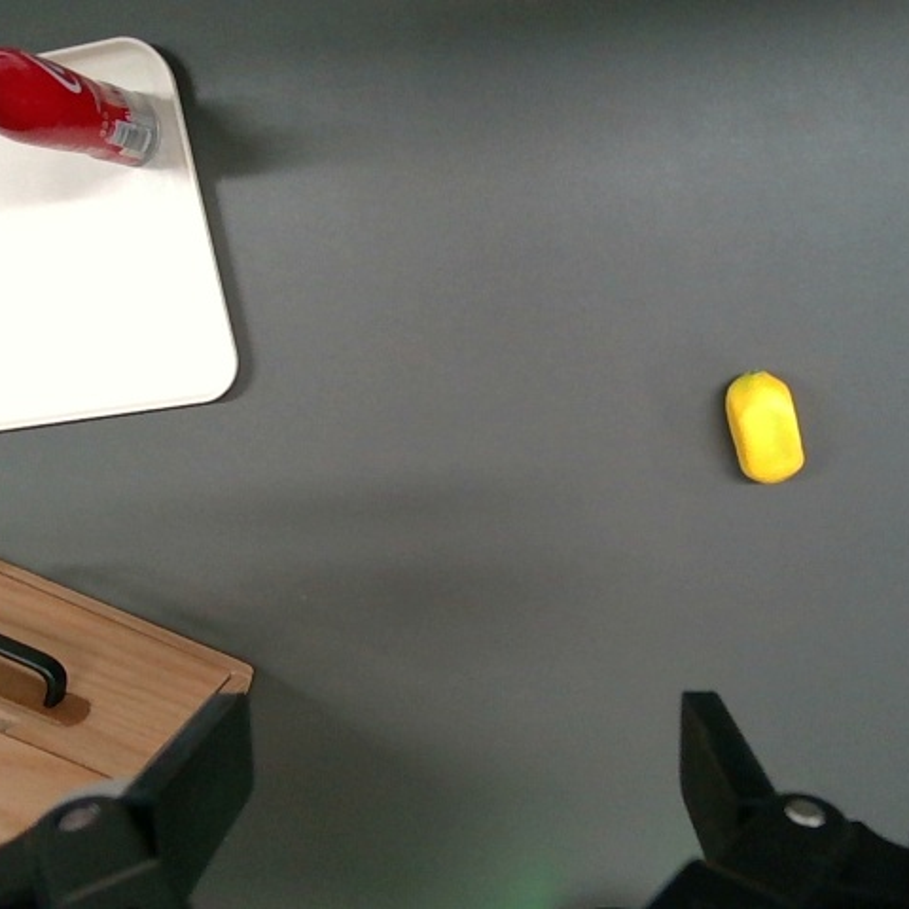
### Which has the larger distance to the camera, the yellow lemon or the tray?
The tray

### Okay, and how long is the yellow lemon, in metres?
0.081 m

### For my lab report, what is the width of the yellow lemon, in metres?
0.047 m

